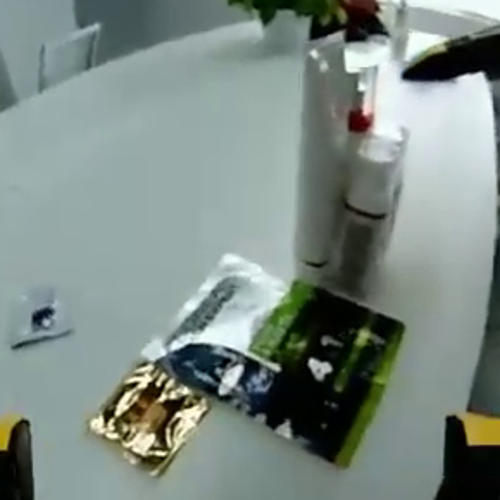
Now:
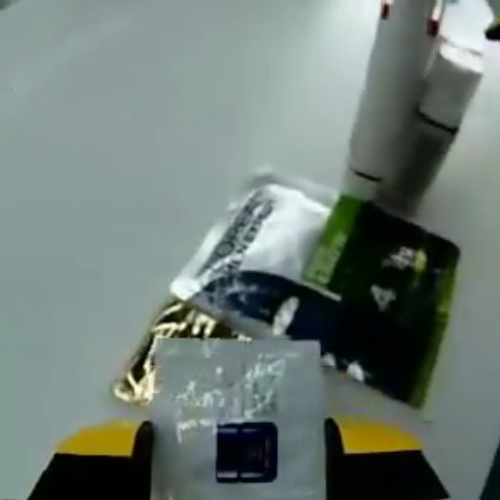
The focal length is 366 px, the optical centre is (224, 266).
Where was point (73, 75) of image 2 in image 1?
[91, 167]
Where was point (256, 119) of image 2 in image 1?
[234, 216]
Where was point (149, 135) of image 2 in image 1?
[144, 227]
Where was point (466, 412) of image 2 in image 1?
[395, 473]
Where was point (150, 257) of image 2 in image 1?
[130, 328]
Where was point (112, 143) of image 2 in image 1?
[114, 233]
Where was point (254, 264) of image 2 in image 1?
[210, 338]
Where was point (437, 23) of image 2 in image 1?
[367, 118]
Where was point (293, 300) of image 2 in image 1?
[238, 368]
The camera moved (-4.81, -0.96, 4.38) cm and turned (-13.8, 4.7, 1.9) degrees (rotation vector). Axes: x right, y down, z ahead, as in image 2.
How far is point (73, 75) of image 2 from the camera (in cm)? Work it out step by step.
Same point in image 1: (91, 167)
Lens distortion: too large to triangulate
Depth by eye ≈ 36.0 cm
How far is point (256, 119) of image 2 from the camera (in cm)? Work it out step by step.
Same point in image 1: (234, 216)
Lens distortion: too large to triangulate
Depth by eye ≈ 28.7 cm
